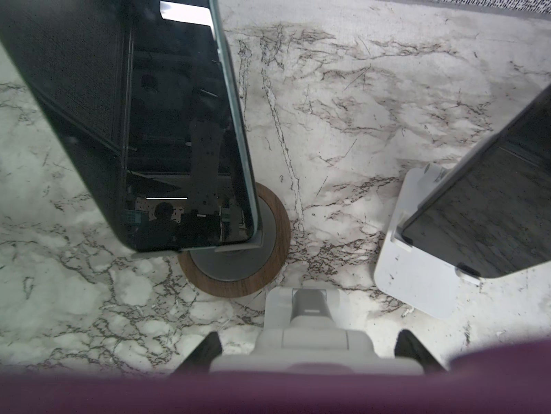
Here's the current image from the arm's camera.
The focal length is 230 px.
(1) Pick the nearer of the spot at [100, 135] and the spot at [340, 272].
Solution: The spot at [100, 135]
(2) Estimate how far from the lens the spot at [94, 321] is. No need to be exact.
Solution: 8 inches
(3) How far into the scene is the spot at [199, 331], counting from the camera? No need to be exact.
Solution: 7 inches
(4) The spot at [460, 313] closer than 4.8 inches to the lens? Reply YES or NO.
Solution: NO
(5) need distance the spot at [94, 321] to the spot at [340, 272]
No need to be exact.
Solution: 8 inches
(6) How far back from the lens is the spot at [546, 183]? No need to be exact.
Solution: 3 inches
